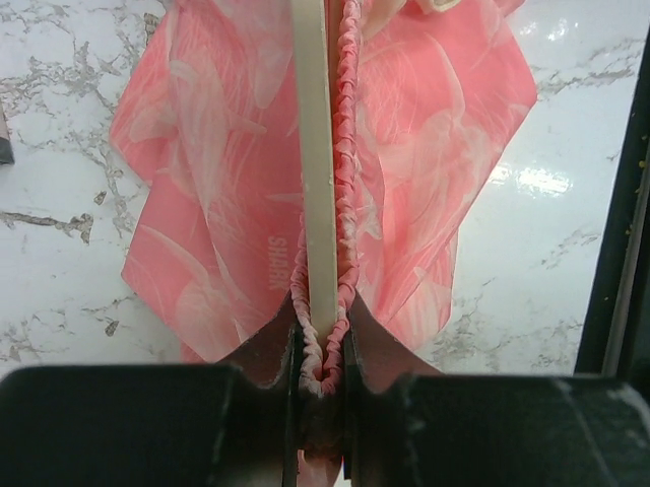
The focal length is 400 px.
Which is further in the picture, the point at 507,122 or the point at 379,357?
the point at 507,122

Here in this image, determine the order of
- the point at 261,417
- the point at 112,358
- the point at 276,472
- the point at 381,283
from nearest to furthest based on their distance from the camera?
1. the point at 261,417
2. the point at 276,472
3. the point at 381,283
4. the point at 112,358

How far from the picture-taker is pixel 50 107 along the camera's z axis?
24.1cm

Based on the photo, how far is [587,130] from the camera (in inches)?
9.52

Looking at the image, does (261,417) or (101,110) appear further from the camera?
(101,110)

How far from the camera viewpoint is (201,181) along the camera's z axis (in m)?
0.211

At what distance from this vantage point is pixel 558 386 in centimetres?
3.3

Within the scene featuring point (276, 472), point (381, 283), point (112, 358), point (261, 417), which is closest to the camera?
point (261, 417)

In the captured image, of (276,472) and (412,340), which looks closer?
(276,472)

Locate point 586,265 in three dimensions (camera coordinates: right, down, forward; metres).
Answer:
(0.156, 0.012, 0.240)

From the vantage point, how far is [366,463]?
6.7 cm

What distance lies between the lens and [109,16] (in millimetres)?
242

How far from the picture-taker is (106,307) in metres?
0.239

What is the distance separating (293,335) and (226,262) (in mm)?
121

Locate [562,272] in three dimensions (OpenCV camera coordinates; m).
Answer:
(0.141, 0.017, 0.240)

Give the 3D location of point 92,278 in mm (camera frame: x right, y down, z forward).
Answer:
(-145, 20, 240)

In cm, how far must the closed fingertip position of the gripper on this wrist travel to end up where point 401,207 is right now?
8.0

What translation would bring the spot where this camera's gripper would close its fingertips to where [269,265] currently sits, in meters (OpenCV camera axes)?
(-0.029, -0.008, 0.052)

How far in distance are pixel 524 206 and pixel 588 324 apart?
0.083 meters

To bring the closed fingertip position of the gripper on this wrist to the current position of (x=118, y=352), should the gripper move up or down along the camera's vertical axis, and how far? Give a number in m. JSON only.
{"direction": "down", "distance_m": 0.047}

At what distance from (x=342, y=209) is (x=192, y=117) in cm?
13.4

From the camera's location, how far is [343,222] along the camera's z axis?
0.115 m

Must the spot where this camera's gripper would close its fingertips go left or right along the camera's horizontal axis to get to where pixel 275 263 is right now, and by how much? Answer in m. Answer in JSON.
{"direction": "left", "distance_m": 0.026}

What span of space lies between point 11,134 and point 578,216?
350 mm

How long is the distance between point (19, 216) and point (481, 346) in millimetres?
292

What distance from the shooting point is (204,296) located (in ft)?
0.703

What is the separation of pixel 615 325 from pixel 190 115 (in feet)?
0.915
